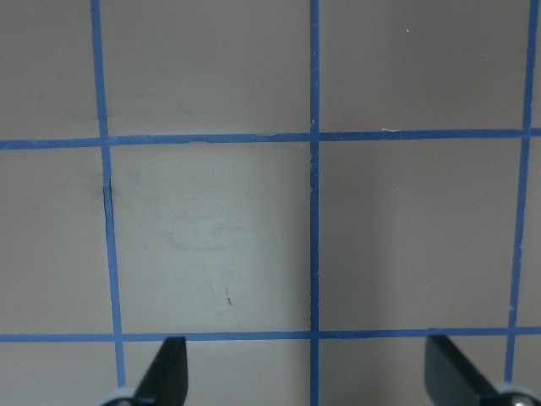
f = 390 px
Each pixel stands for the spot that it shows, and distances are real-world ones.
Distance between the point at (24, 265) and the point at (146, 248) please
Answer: roughly 15.0cm
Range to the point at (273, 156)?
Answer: roughly 45.0cm
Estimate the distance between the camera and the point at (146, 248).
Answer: roughly 46.5cm
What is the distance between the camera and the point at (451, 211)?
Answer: roughly 45.7cm
